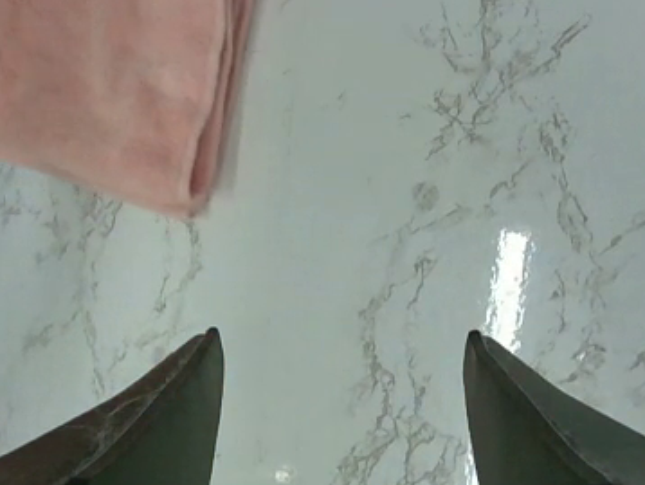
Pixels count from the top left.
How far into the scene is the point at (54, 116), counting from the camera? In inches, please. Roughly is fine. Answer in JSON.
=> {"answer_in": 17}
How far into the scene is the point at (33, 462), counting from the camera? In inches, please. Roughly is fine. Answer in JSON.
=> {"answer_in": 3}
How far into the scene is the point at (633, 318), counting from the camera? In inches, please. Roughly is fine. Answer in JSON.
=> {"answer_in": 10}
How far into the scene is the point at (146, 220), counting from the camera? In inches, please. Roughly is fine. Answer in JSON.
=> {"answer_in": 17}
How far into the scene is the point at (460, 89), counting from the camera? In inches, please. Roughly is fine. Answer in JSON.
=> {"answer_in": 12}
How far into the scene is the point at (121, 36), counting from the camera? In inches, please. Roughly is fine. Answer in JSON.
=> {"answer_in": 16}
